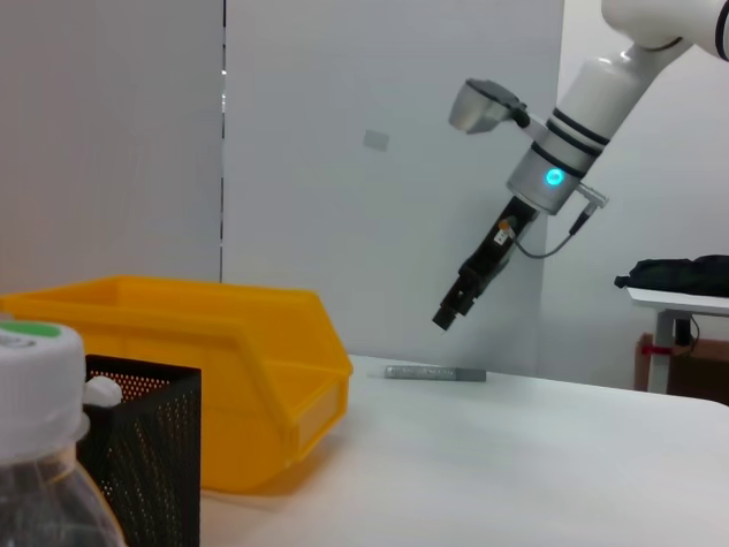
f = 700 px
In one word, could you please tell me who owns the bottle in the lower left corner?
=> Unknown
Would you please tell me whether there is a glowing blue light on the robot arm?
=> Yes, a blue light is glowing on the robot arm.
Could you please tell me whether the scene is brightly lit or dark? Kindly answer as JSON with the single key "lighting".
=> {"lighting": "bright"}
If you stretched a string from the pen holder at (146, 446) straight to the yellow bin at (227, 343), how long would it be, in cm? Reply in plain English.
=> distance from the pen holder at (146, 446) to the yellow bin at (227, 343) is roughly 12.5 centimeters
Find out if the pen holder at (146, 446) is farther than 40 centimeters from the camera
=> no
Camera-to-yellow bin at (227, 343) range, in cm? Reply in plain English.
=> From the look of it, the yellow bin at (227, 343) is 44.0 centimeters from the camera.
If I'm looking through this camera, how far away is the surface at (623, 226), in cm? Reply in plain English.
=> The depth of the surface at (623, 226) is 247.1 centimeters.
